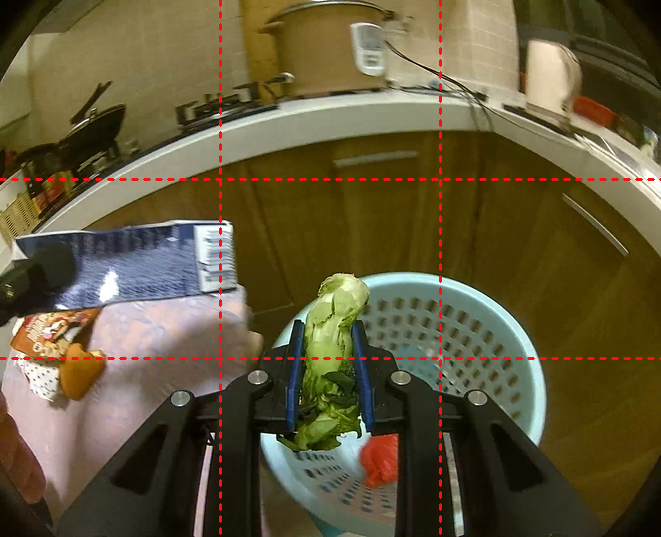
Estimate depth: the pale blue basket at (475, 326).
around 10.2 inches

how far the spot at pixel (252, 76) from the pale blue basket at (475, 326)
around 34.4 inches

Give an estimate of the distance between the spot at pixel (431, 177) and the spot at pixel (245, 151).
around 12.9 inches

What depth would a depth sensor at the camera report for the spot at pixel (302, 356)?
around 3.9 inches

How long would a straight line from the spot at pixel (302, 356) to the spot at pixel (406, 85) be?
around 31.2 inches

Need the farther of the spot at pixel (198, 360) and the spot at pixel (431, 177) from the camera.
the spot at pixel (431, 177)

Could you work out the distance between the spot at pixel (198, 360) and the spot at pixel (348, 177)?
around 13.6 inches

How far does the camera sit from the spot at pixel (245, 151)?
around 12.4 inches

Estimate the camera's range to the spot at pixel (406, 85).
around 23.0 inches

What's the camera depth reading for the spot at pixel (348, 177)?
around 15.7 inches

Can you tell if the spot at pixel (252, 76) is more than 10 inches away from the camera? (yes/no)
yes

